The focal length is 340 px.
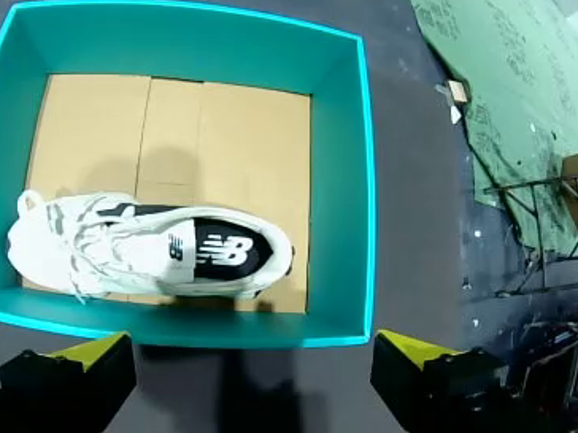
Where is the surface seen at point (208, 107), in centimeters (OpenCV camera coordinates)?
(-9.7, -13.6, 39.3)

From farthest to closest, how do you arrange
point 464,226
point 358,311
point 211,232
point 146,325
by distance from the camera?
1. point 464,226
2. point 211,232
3. point 358,311
4. point 146,325

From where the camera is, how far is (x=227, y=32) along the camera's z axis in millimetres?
304

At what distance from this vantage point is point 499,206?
5.416ft

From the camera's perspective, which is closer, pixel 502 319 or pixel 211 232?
pixel 211 232

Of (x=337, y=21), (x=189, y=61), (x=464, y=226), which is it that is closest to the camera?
(x=189, y=61)

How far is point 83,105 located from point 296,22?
269mm

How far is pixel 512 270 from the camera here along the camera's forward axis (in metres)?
1.66

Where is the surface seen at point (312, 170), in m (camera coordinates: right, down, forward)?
(0.029, -0.058, 0.422)

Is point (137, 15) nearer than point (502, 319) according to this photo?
Yes

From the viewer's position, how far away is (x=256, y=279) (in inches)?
10.91

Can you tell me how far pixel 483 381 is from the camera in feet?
0.23

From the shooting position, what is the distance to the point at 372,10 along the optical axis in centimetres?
150.9

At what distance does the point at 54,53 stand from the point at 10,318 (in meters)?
0.30

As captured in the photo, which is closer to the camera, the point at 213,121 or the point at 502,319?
the point at 213,121

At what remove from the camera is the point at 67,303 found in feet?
0.90

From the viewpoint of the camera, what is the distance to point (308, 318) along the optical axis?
0.37 meters

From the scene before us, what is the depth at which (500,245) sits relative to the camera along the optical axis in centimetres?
164.0

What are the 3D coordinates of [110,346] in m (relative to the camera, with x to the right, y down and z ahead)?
(-0.053, 0.040, 0.087)

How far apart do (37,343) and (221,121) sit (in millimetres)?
357

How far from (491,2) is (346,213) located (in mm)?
3091

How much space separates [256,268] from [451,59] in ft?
6.36

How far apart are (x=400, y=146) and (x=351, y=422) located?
41.0 cm
